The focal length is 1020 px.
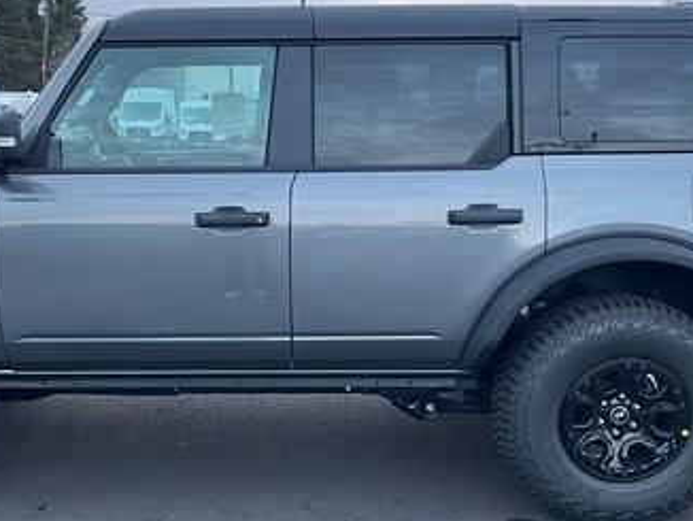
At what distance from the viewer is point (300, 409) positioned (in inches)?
218

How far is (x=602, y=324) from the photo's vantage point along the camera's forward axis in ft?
13.1

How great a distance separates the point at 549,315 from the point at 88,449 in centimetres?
225

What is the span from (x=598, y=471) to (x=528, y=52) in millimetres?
1646

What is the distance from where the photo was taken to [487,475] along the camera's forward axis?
15.4 feet

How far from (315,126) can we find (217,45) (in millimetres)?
492

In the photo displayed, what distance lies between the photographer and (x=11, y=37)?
7674cm

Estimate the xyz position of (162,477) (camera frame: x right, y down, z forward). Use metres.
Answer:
(-0.82, 0.97, 4.48)

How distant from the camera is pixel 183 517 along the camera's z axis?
4048 millimetres

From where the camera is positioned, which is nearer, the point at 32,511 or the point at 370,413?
the point at 32,511

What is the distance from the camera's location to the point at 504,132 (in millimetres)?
4003

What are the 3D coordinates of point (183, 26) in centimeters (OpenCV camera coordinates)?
(-63, -91, 396)

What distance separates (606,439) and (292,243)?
1458 mm

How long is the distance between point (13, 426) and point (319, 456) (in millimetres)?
1601

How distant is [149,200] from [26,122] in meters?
0.60

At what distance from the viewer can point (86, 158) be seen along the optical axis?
3.89m

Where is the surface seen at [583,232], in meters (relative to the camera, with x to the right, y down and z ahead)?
(0.88, -0.10, 3.94)

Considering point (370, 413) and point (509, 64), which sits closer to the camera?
point (509, 64)

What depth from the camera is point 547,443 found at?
4.03m

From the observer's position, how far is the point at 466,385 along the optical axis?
13.5 ft
